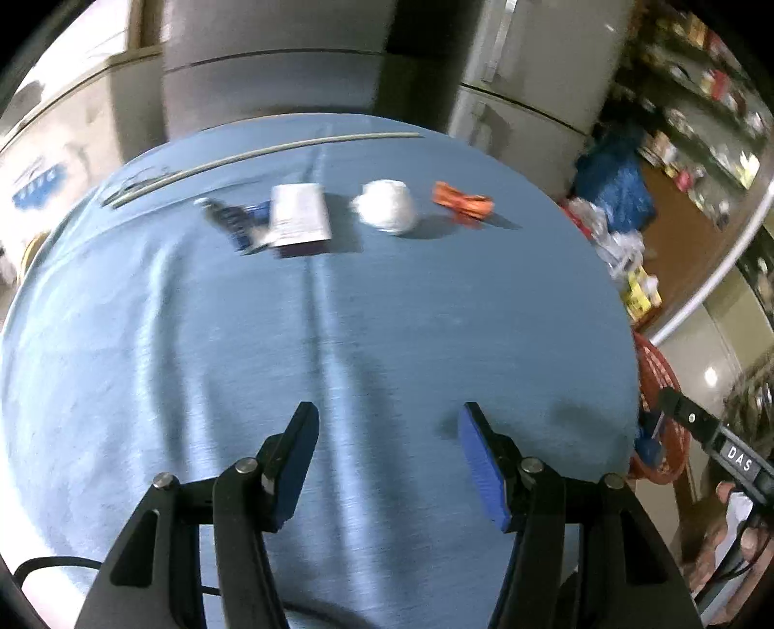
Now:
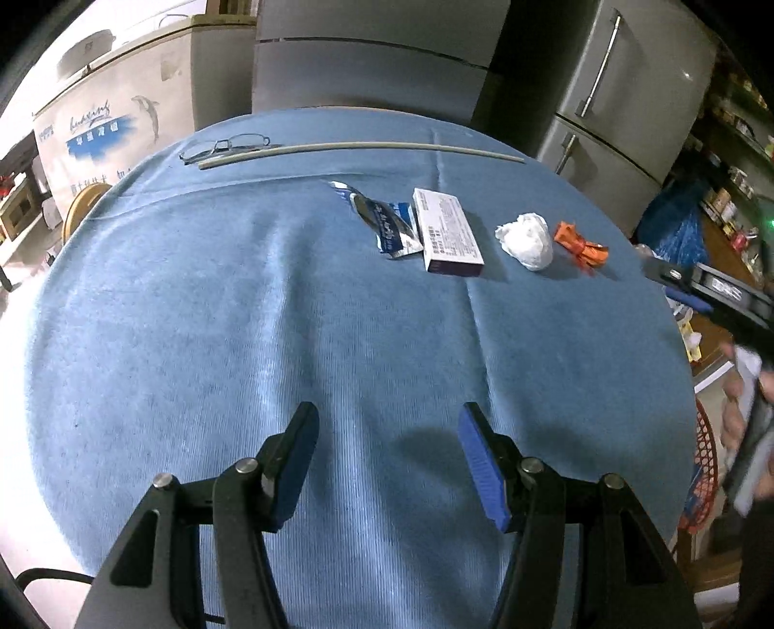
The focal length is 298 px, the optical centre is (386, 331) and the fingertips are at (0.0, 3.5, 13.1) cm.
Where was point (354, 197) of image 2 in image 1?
[210, 207]
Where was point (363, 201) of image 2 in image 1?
[216, 210]
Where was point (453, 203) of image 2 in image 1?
[314, 190]
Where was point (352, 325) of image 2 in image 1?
[206, 317]
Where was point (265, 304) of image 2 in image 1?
[144, 314]
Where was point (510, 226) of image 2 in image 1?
[361, 197]
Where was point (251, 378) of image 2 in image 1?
[134, 373]
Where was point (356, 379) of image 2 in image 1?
[204, 361]
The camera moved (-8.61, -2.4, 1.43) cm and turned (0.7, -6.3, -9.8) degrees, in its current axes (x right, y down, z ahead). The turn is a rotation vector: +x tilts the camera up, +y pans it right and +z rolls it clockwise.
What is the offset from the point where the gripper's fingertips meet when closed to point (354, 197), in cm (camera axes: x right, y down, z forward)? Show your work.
In image 1: (210, 207)
Lens distortion: too large to triangulate
Depth ≈ 20.6 cm
Right of the camera ≈ -2.4 cm
Down from the camera ≈ -10.1 cm
From the fingertips = (right, down, depth) − fingertips = (-2.4, -10.1, 20.6) − (0.0, 3.5, 13.1) = (-2.4, -13.6, 7.5) cm
Between the fingers? no
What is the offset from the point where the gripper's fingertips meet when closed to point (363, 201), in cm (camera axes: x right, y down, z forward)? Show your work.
In image 1: (216, 210)
Lens distortion: too large to triangulate
Depth ≈ 21.0 cm
Right of the camera ≈ -1.7 cm
Down from the camera ≈ -9.8 cm
From the fingertips = (right, down, depth) − fingertips = (-1.7, -9.8, 21.0) − (0.0, 3.5, 13.1) = (-1.7, -13.3, 7.9) cm
Between the fingers? no
